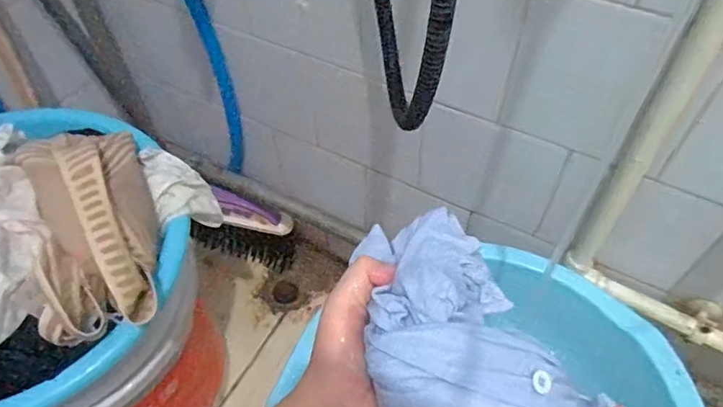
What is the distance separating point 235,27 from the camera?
62.3 cm

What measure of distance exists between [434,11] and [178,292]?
0.40 m

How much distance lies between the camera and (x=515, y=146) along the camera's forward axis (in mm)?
543

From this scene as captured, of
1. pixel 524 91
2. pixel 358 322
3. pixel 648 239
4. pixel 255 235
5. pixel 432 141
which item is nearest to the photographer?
pixel 358 322

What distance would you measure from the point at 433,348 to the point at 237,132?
1.855 ft

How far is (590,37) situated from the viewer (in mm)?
421

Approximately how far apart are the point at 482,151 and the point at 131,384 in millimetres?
431

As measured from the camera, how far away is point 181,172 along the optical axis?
1.835 ft

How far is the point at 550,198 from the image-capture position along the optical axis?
57.1 centimetres

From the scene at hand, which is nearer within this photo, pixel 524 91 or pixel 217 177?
pixel 524 91

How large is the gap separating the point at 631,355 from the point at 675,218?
5.27 inches

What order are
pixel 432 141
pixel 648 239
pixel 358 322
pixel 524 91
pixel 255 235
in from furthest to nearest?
pixel 255 235, pixel 432 141, pixel 648 239, pixel 524 91, pixel 358 322

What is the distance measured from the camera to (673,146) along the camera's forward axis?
0.45 m

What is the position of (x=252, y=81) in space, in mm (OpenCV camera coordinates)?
(-141, -158, 696)

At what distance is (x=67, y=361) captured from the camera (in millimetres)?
443

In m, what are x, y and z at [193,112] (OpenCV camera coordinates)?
(-0.258, -0.140, 0.821)

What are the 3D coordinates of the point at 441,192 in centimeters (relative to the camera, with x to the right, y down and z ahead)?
(9.9, -1.3, 66.6)

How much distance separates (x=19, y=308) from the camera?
0.41 m

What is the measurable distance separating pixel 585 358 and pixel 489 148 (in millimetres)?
226

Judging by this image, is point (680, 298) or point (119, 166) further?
point (680, 298)

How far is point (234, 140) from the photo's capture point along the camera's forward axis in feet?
2.58

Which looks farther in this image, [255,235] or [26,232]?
[255,235]

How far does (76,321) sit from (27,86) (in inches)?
15.73
